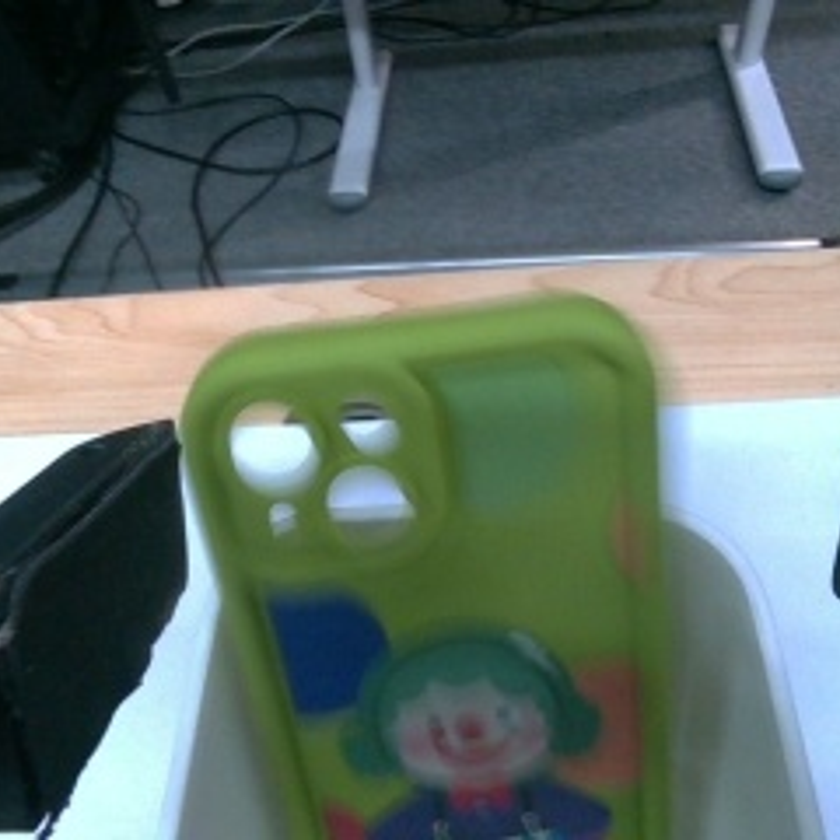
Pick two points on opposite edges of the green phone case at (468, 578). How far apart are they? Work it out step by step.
True size ≈ 7.0 cm
Endpoints: (225, 599), (661, 562)
Size in pixels = √((661 − 225)² + (599 − 562)²) = 438 px
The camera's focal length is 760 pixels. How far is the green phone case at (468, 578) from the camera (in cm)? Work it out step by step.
Depth = focal length × true size ÷ size in pixels = 760 × 7.0 ÷ 438 = 12.1 cm
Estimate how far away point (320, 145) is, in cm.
151.1
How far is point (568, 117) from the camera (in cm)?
150.6
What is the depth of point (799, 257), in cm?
33.8
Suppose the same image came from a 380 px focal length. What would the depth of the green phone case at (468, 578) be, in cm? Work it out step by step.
Depth = focal length × true size ÷ size in pixels = 380 × 7.0 ÷ 438 = 6.1 cm
